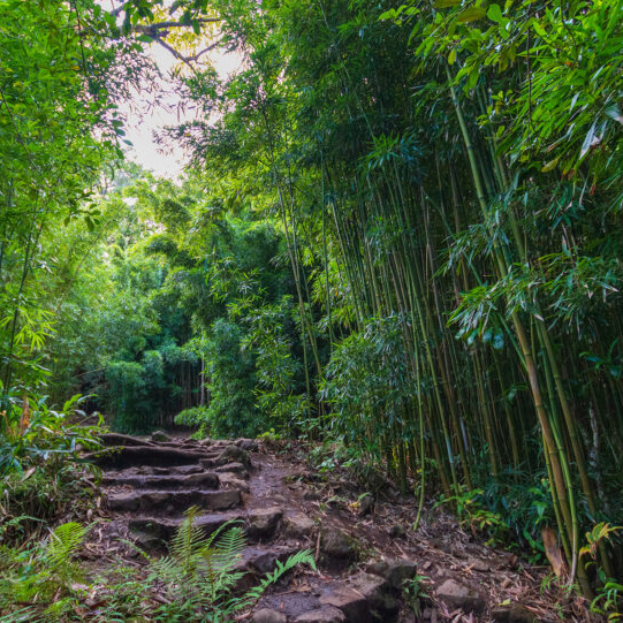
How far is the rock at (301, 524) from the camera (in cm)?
185.3
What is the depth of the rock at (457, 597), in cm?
153.6
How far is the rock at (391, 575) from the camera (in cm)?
158.2
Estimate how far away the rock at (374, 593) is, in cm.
148.1
